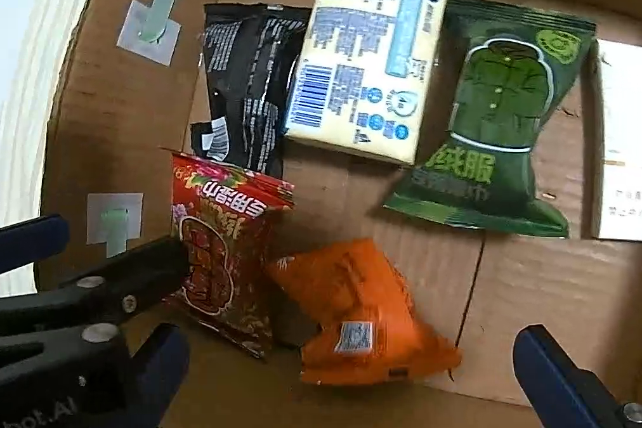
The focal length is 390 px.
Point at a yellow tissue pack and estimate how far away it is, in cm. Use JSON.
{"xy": [366, 64], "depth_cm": 15.4}
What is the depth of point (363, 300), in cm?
15.9
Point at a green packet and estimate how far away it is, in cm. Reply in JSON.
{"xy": [493, 122], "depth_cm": 13.8}
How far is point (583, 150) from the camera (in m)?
0.16
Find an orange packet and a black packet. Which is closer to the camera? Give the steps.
Orange packet: at (366, 318), depth ≈ 15.7 cm
Black packet: at (245, 90), depth ≈ 18.5 cm
Comparison: 15.7 < 18.5
Answer: orange packet
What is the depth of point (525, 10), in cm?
15.3
